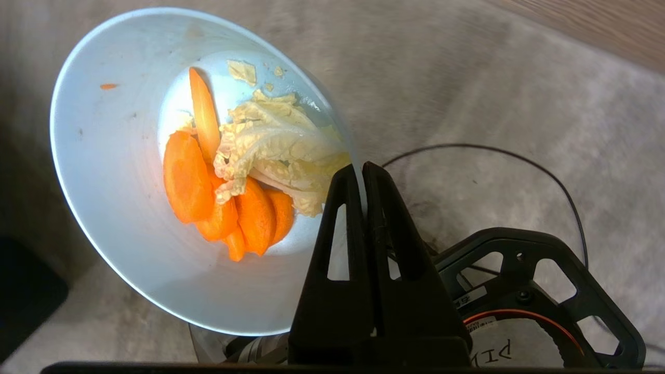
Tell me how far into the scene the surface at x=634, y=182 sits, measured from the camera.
65.8cm.
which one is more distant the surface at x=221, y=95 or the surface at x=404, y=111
The surface at x=404, y=111.
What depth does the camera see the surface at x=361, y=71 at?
66.5cm.
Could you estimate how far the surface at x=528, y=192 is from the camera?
68.5cm.
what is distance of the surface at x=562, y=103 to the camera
63.5cm.
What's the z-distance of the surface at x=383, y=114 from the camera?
68.0cm.
